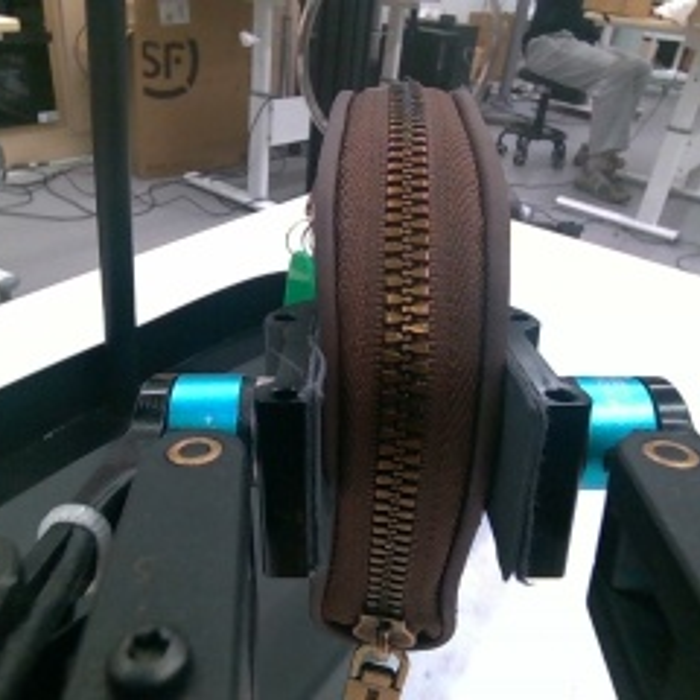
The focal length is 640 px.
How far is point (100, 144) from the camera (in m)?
0.21
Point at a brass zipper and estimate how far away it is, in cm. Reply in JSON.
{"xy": [380, 663], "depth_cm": 10.2}
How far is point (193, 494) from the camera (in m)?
0.07
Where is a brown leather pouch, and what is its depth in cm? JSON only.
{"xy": [412, 191], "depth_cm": 8.7}
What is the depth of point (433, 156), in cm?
9.0
